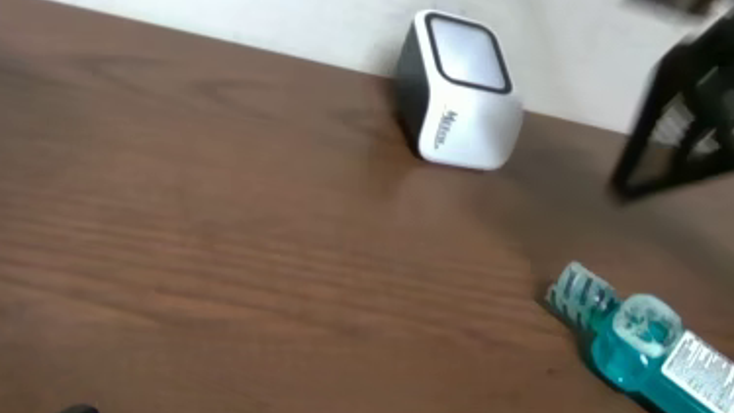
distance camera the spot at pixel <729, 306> Its depth is about 48.5 cm.
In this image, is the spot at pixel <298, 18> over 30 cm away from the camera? Yep.
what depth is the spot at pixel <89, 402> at 25.9 cm or so.
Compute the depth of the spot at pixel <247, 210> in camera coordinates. I'd estimate 39.0 cm.
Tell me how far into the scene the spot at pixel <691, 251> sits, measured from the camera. Approximately 54.1 cm.
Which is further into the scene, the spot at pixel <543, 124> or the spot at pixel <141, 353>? That would be the spot at pixel <543, 124>.
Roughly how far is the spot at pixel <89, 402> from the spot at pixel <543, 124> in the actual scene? I'd say 52.4 cm.
